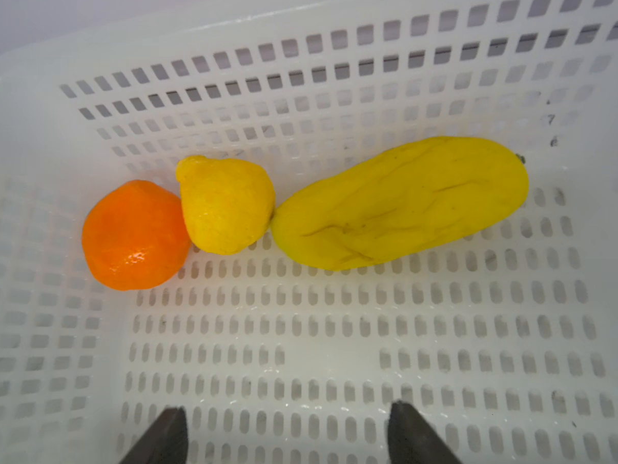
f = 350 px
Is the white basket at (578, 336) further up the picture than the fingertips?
Yes.
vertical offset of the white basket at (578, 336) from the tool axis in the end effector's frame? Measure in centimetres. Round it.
3 centimetres down.
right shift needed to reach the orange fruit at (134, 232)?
No.
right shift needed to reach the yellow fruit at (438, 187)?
Yes.
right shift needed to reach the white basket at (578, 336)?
Yes.
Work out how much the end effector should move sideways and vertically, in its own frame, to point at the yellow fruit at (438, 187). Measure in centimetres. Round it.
7 centimetres right / 3 centimetres up.
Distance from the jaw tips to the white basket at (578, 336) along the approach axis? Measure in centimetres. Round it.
6 centimetres.
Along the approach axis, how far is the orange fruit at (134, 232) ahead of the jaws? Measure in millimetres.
108 millimetres.
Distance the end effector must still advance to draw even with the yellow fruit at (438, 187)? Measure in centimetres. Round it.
9 centimetres.
